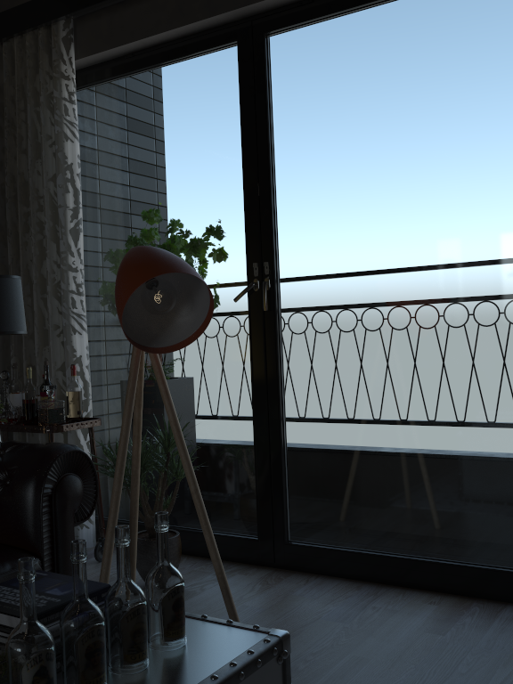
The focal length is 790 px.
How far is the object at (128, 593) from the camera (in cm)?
160.3
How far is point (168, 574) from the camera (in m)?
1.67
